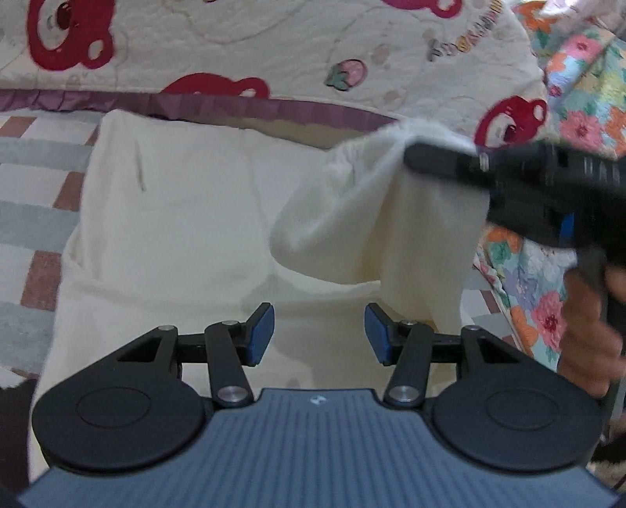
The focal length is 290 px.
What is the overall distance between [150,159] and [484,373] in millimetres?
428

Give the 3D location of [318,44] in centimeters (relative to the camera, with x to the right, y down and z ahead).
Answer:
(0.4, -35.1, 42.4)

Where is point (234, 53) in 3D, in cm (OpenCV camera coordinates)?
(-13.9, -32.4, 40.4)

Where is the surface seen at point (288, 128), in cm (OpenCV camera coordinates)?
(-5.4, -23.0, 54.3)

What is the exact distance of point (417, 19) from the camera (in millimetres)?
407

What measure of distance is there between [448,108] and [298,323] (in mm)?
571

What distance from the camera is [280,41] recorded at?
0.407 m

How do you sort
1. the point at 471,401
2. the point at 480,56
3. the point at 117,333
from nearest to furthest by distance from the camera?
the point at 471,401
the point at 117,333
the point at 480,56

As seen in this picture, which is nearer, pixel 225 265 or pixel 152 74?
pixel 225 265

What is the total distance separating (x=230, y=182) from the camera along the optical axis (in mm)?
402

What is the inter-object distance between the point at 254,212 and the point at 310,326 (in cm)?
17.1

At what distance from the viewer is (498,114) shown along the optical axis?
1.902 ft

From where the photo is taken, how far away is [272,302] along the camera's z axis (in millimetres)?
310

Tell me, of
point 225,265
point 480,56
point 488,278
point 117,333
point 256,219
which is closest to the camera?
point 117,333

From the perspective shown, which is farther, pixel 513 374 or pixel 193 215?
pixel 193 215

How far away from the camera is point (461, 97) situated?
547 millimetres

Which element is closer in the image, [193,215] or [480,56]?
[193,215]

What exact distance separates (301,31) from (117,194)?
1.266ft

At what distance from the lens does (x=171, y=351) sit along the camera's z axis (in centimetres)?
8.0

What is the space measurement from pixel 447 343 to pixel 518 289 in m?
0.776

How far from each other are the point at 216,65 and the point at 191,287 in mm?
378

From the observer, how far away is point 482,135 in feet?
2.020

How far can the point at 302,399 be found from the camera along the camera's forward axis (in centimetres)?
6.1
